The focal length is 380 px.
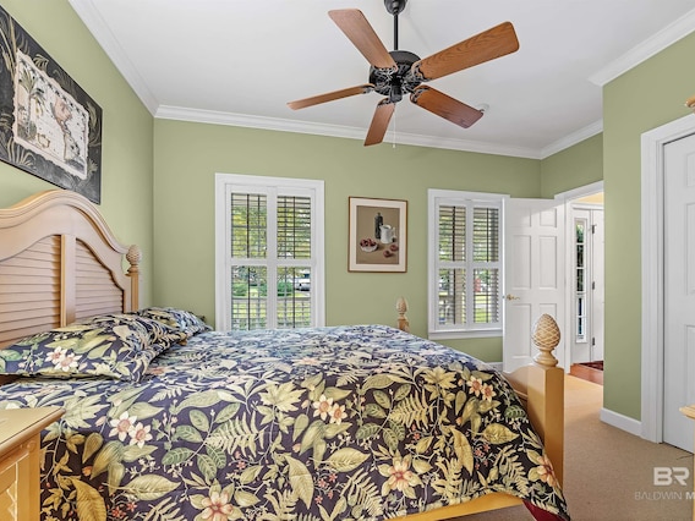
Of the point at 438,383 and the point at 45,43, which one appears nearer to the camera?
the point at 438,383

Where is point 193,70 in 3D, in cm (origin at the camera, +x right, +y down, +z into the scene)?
(-116, -144, 283)

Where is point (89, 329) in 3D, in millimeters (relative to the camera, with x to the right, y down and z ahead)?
(-1048, 281, 1523)

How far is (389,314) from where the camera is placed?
4064mm

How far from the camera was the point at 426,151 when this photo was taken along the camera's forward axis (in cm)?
424

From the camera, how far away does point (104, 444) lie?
3.93 feet

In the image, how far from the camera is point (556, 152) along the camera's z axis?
4412 millimetres

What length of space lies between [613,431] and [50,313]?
3680 millimetres

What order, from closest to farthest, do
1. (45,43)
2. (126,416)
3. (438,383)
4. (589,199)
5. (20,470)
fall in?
(20,470)
(126,416)
(438,383)
(45,43)
(589,199)

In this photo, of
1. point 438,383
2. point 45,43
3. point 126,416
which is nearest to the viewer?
point 126,416

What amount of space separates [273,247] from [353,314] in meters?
1.08

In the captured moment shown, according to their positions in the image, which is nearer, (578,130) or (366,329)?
(366,329)

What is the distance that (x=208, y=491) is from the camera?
124cm

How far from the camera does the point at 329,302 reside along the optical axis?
3.88 meters

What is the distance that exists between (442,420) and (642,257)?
217cm

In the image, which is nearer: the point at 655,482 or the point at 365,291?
the point at 655,482

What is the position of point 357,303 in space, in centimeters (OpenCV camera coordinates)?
(11, 46, 397)

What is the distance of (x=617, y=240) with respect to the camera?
2.87 meters

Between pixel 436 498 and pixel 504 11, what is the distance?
2.52 m

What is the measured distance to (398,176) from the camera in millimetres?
4142

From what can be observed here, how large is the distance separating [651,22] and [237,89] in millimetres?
2892

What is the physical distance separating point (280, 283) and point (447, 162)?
232 centimetres

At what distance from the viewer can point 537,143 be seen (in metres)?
4.37
